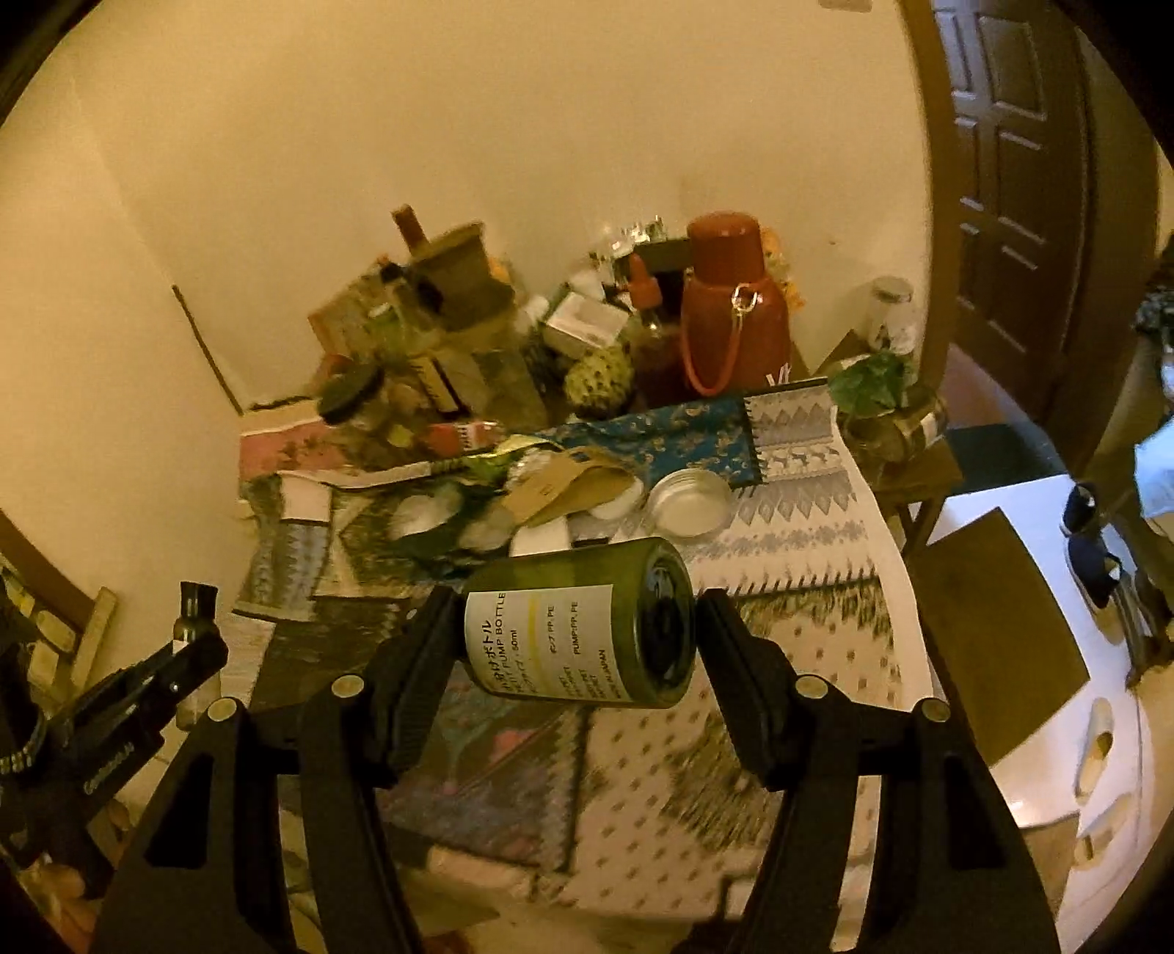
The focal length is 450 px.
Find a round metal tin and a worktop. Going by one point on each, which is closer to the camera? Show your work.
Round metal tin: pixel (688, 501), depth: about 38.6 cm
Worktop: pixel (806, 660), depth: about 26.2 cm
Comparison: 26.2 < 38.6
Answer: worktop
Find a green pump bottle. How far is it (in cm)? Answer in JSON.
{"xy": [587, 623], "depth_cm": 9.0}
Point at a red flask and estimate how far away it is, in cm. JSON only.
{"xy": [732, 308], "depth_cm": 34.9}
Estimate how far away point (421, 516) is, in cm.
40.8
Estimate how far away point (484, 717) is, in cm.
31.5
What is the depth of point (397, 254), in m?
0.638
